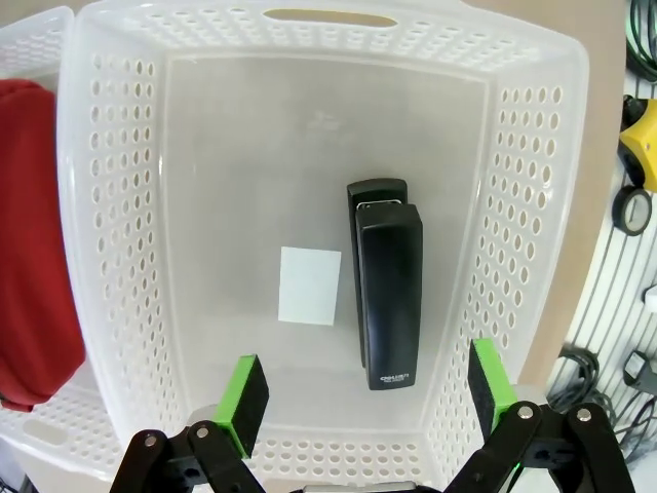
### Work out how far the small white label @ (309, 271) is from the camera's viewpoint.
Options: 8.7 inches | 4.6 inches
8.7 inches

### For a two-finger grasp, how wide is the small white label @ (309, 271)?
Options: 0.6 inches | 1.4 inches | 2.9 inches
1.4 inches

